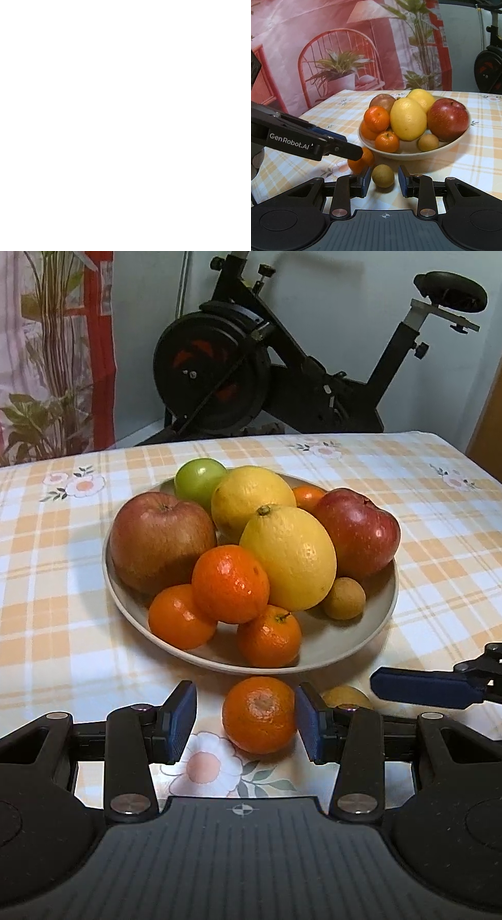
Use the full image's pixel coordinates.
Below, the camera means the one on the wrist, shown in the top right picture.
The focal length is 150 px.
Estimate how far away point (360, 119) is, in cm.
36.0
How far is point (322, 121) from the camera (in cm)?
41.1
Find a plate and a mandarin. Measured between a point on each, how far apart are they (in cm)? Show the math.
Plate: at (411, 156), depth ~ 17.4 cm
Mandarin: at (362, 160), depth ~ 19.1 cm
Offset in the image plane ~ 6.1 cm
Depth offset = 19.1 - 17.4 = 1.7 cm
Straight-line distance = sqrt(offset in the image plane**2 + depth offset**2) = sqrt(6.1**2 + 1.7**2) = 6.3 cm
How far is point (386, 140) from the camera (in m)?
0.209
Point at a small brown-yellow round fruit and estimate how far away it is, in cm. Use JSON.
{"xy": [383, 175], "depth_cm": 14.6}
